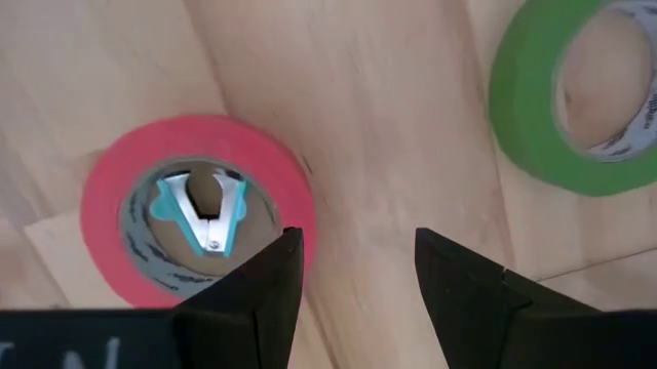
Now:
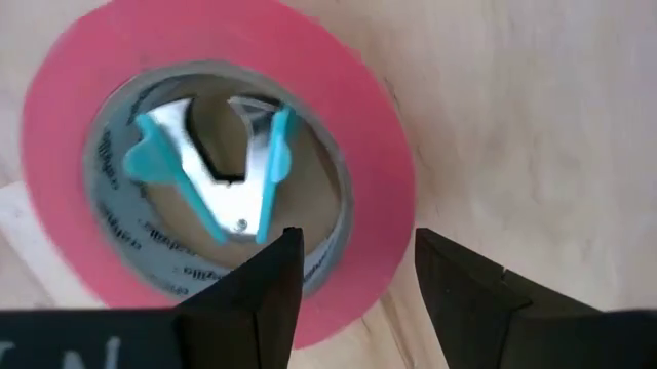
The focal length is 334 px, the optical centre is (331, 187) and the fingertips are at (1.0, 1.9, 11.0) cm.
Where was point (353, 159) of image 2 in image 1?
[283, 209]
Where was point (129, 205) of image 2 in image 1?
[141, 232]
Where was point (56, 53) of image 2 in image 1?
[116, 148]
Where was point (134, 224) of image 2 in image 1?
[143, 245]
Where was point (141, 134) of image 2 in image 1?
[159, 191]
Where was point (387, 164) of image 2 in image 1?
[302, 212]
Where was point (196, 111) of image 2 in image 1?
[190, 180]
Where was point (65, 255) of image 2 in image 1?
[98, 265]
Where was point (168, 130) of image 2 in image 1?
[175, 190]
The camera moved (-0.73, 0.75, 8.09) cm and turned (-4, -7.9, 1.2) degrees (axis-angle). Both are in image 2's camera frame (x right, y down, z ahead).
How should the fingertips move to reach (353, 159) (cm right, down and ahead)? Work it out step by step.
In image 1: (283, 209)
Lens distortion: small
With the camera's turn undone = (283, 209) rotated by (4, 7.9, -1.2) degrees = (330, 186)
Parallax in y = 186 − 159 = 27 px
Pixels from centre = 186 − 187 = -1 px
Depth = (focal length × move down − pixels from centre × move ahead) / parallax = (334 × 0.75 − (-1) × 8.09) / 27 = (250.5 − (-8.09)) / 27 = 258.59 / 27 = 9.6 cm
Right of the camera = (x − centre x) × depth / focal length = (353 − 331) × 9.6 / 334 = 0.6 cm
Down from the camera = (y − centre y) × depth / focal length = (159 − 187) × 9.6 / 334 = -0.8 cm
From the fingertips = (right, down, depth) − fingertips = (0.6, -0.8, 9.6) − (1.0, 1.9, 11.0) = (-0.4, -2.7, -1.4) cm
Is that point where the fingertips would close? no
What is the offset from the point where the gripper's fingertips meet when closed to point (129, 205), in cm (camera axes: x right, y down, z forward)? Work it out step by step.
In image 1: (141, 232)
Lens distortion: small
With the camera's turn undone = (141, 232) rotated by (4, 7.9, -1.2) degrees = (200, 210)
Parallax in x = 200 − 129 = 71 px
Pixels from centre = 200 − 331 = -131 px
Depth = (focal length × move right − pixels from centre × move ahead) / parallax = (334 × (-0.73) − (-131) × 8.09) / 71 = (-243.82 − (-1059.79)) / 71 = 815.97 / 71 = 11.5 cm
Right of the camera = (x − centre x) × depth / focal length = (129 − 331) × 11.5 / 334 = -7.0 cm
Down from the camera = (y − centre y) × depth / focal length = (205 − 187) × 11.5 / 334 = 0.6 cm
From the fingertips = (right, down, depth) − fingertips = (-7.0, 0.6, 11.5) − (1.0, 1.9, 11.0) = (-8.0, -1.3, 0.5) cm
Is that point where the fingertips would close? no
